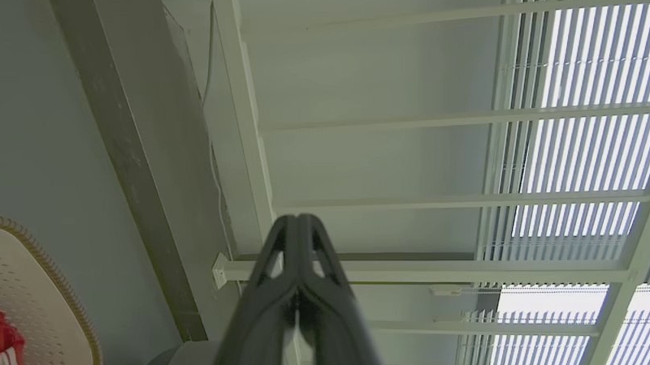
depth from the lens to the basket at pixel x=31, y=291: 41.2 cm
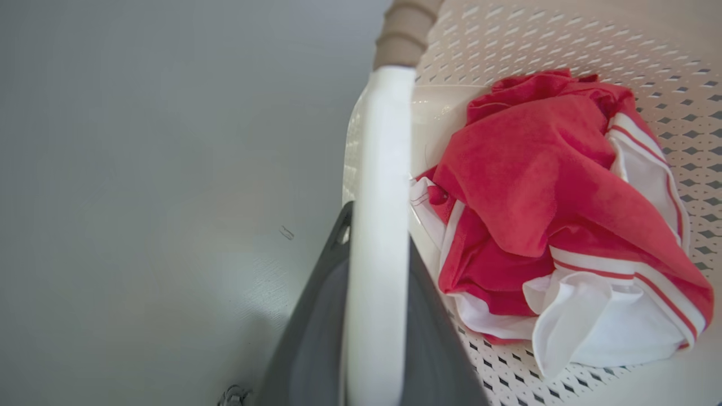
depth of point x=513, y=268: 18.4 cm
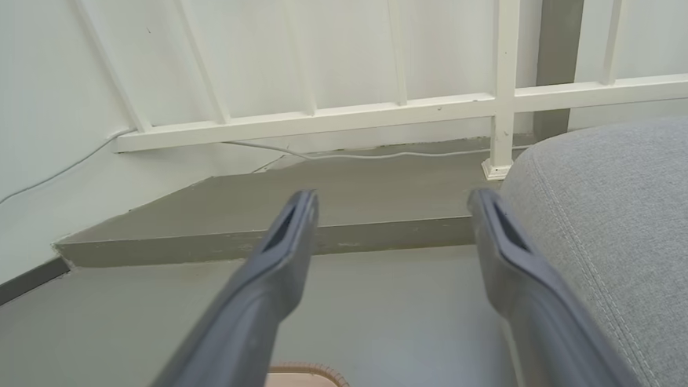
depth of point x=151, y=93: 90.5 cm
